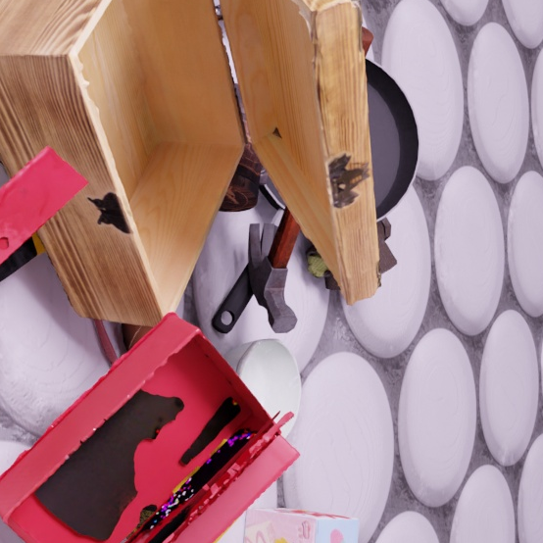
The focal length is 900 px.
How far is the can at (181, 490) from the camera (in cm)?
84.7
